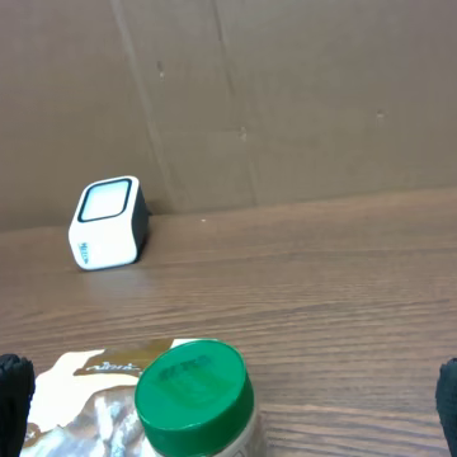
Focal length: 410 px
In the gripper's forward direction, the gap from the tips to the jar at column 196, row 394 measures 0.093 m.
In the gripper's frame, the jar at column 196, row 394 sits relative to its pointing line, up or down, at 0.104 m down.
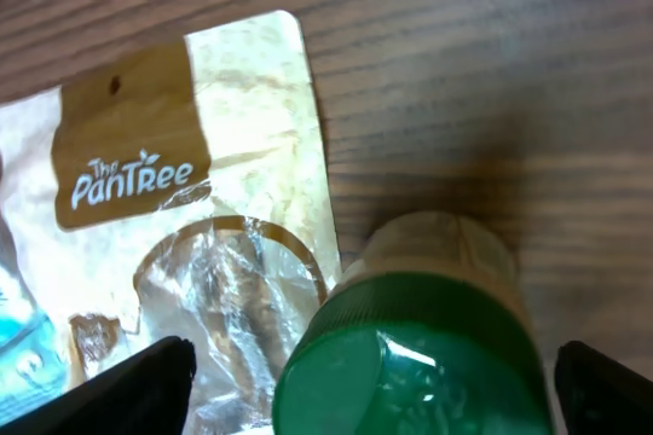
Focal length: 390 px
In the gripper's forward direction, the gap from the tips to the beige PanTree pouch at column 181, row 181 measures 0.072 m.
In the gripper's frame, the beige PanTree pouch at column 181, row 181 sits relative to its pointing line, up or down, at 0.020 m up.
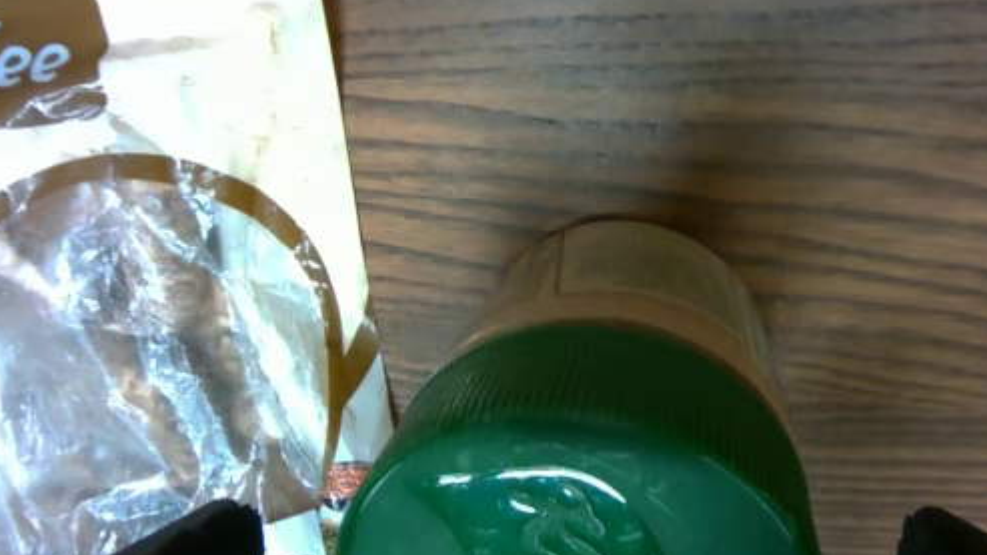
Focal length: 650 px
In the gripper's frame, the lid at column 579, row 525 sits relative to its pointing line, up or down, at 0.014 m up.
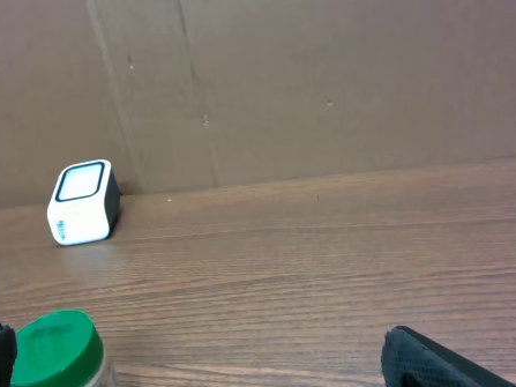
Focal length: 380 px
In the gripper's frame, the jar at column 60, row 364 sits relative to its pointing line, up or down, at 0.119 m down.
